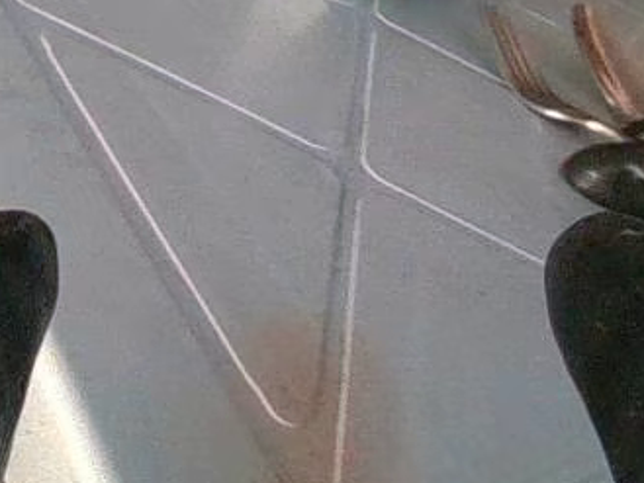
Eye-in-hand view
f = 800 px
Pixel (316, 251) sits 18.1 cm from the camera.
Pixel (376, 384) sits 15.7 cm from the camera.
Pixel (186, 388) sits 13.6 cm from the camera.
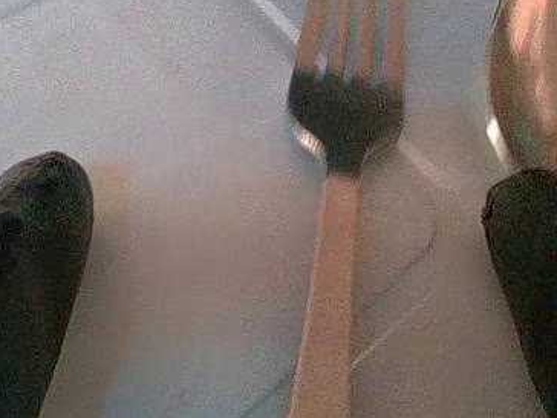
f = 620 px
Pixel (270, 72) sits 12.7 cm from the camera.
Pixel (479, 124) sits 12.2 cm from the camera.
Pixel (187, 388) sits 9.3 cm from the camera.
